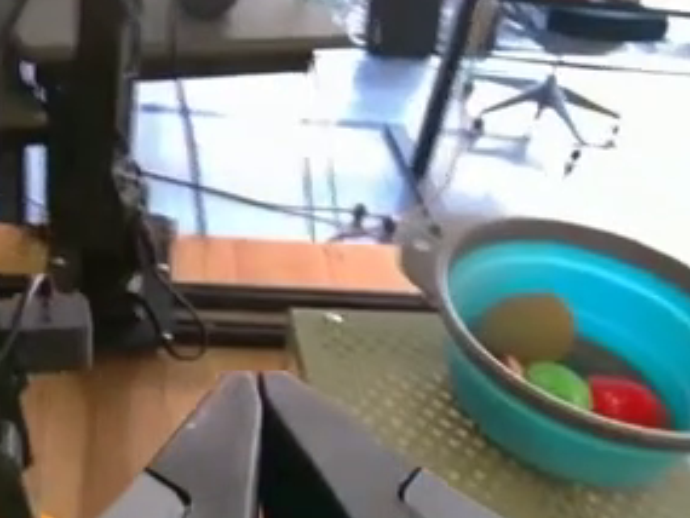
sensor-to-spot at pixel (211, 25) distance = 103 cm
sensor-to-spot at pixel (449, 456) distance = 48 cm
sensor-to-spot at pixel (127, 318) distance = 70 cm
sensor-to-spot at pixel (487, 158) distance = 322 cm
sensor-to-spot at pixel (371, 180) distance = 285 cm
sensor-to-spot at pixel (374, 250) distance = 93 cm
